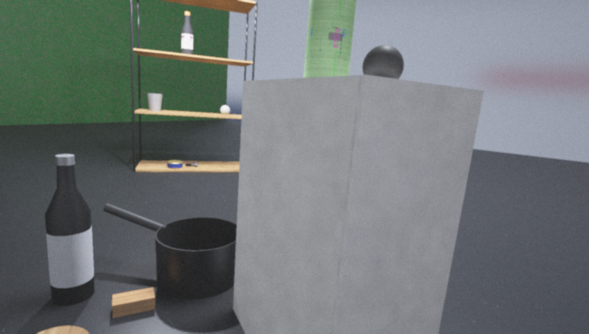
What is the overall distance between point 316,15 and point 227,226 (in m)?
0.576

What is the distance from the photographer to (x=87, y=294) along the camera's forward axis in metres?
0.680

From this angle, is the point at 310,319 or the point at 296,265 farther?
the point at 296,265

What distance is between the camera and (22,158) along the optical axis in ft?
6.079

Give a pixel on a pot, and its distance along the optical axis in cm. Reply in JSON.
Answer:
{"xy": [190, 266], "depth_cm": 69.1}

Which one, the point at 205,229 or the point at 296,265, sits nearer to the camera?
the point at 296,265

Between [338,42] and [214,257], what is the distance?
49.8cm

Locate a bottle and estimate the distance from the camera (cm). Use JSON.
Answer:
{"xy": [69, 239], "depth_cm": 63.3}

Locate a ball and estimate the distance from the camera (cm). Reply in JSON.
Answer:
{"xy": [383, 62], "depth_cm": 43.2}

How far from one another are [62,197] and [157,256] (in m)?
0.224

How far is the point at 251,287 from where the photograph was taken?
0.585 m

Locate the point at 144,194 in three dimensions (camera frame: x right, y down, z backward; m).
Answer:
(-0.641, 0.117, -1.387)

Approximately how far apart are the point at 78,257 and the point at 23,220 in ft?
1.894

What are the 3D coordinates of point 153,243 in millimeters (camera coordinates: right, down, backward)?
(-410, 224, -951)

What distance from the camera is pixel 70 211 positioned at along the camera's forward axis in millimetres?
629

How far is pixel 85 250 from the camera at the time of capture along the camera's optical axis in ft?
2.172

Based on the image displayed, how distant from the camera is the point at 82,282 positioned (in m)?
0.665

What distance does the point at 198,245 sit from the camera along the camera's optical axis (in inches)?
34.84

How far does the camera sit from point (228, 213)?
1.237 meters

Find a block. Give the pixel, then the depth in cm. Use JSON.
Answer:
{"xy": [133, 302], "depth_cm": 64.5}

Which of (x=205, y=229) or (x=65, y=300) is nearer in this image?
(x=65, y=300)
